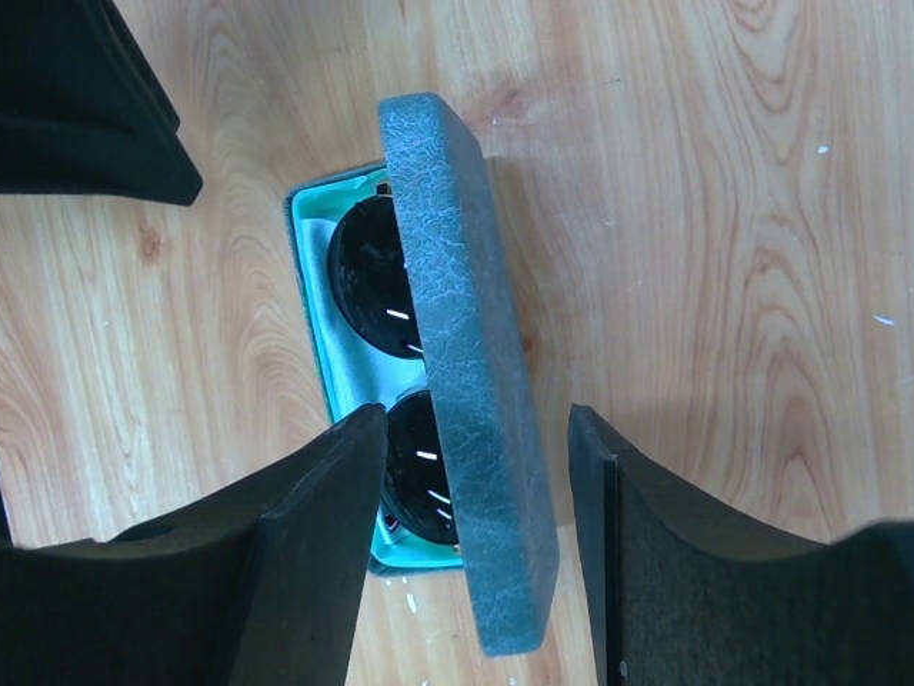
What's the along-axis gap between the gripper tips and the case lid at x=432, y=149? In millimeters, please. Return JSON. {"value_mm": 60}
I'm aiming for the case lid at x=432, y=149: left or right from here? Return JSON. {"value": "left"}
